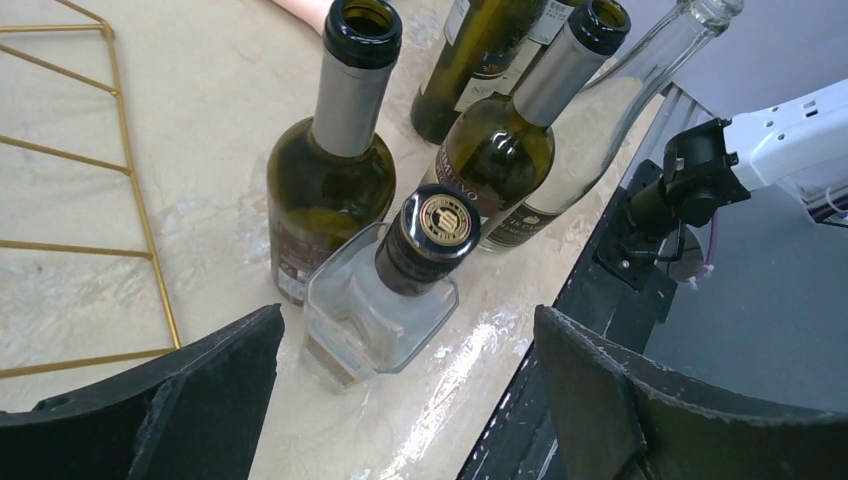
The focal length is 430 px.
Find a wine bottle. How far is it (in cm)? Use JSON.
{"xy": [490, 24], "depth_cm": 35.8}
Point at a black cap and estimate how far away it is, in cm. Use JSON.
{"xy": [431, 239], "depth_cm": 14.1}
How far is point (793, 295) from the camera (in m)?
0.588
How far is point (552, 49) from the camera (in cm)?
22.2
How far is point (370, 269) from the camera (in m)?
0.191
